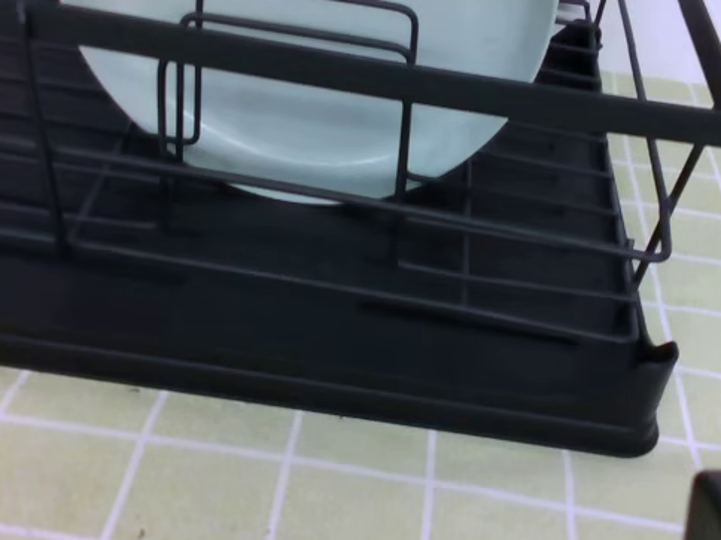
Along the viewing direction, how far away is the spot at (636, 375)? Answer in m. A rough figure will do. 0.31
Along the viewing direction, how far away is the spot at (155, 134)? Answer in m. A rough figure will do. 0.38
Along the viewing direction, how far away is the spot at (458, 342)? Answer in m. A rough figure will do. 0.34
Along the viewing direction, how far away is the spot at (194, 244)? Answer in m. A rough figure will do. 0.36
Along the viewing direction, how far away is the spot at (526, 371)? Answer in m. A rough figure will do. 0.33
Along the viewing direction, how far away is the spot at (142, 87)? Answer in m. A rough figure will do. 0.37
